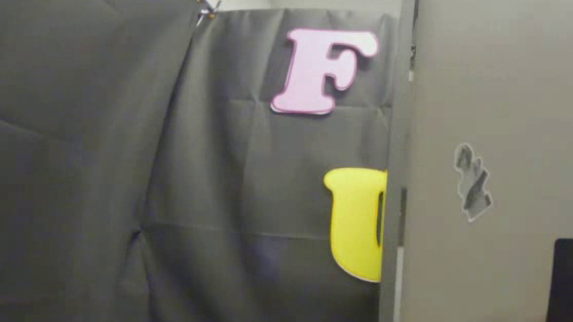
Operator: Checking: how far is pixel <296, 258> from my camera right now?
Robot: 86.8 centimetres
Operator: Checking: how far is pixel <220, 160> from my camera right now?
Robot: 100.0 centimetres
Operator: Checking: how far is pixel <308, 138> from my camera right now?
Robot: 98.0 centimetres
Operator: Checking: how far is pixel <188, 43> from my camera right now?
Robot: 116.3 centimetres
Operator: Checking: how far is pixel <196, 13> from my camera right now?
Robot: 120.1 centimetres
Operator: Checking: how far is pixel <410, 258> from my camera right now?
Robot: 29.7 centimetres
